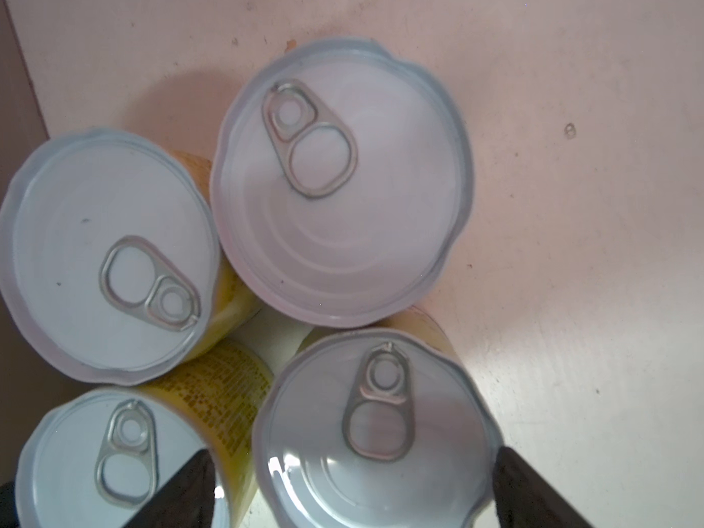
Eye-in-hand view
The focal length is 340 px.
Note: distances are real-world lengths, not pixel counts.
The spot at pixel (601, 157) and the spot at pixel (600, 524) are one hundred fifty-six millimetres apart.
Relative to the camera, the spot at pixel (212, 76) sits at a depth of one hundred sixty millimetres.
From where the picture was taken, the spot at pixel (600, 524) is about one hundred fifty-six millimetres away.
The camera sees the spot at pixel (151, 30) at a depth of one hundred sixty-two millimetres.
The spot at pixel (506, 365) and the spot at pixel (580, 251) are fifty-seven millimetres apart.
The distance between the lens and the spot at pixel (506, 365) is one hundred fifty-six millimetres.
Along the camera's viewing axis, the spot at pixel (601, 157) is one hundred forty-seven millimetres out.
